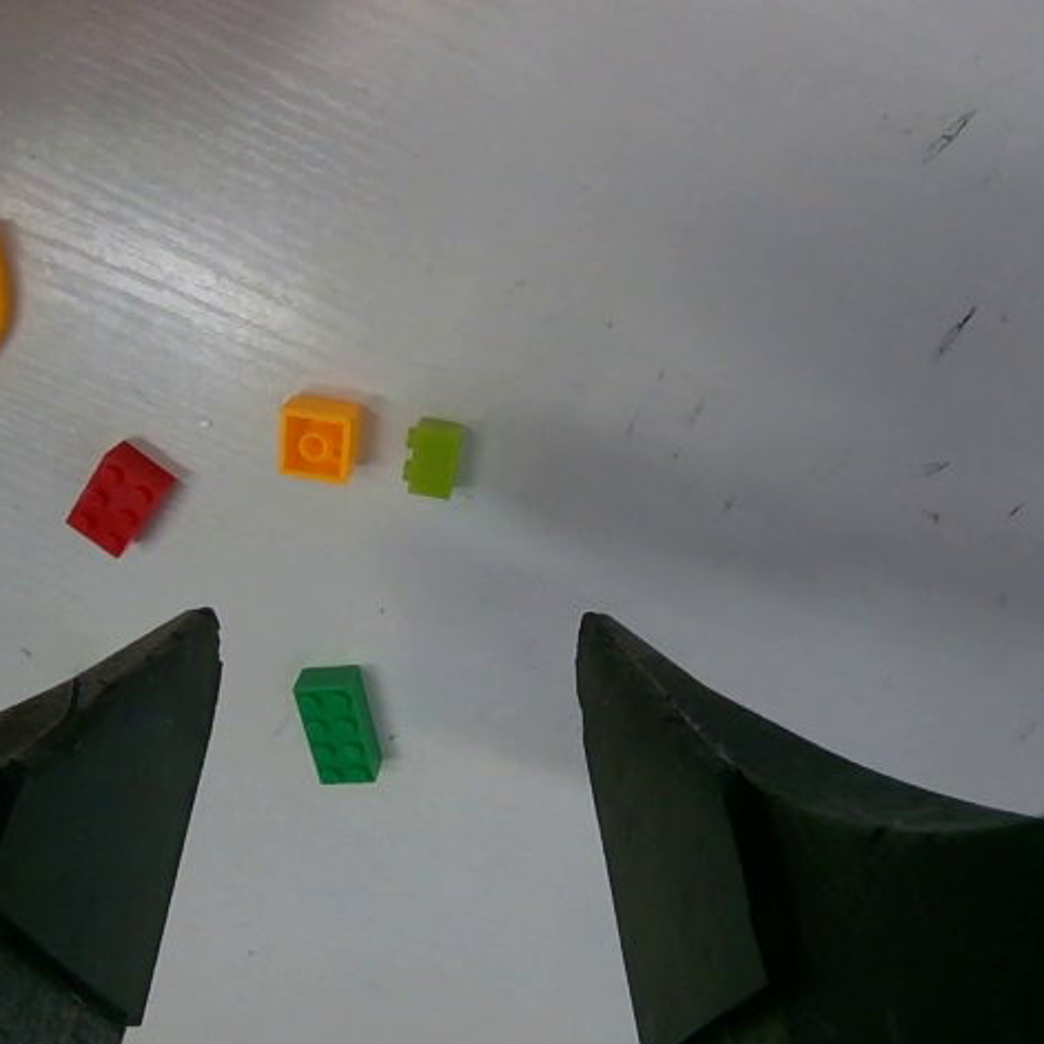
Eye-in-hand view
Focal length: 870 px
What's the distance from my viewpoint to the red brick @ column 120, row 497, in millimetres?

209 millimetres

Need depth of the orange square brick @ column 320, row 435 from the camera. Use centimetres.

19.1 centimetres

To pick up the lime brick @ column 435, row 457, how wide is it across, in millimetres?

12 millimetres

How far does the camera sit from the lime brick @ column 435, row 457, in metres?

0.193 metres

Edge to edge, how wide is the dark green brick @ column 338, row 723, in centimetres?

1.8 centimetres

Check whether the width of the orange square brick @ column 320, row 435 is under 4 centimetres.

yes

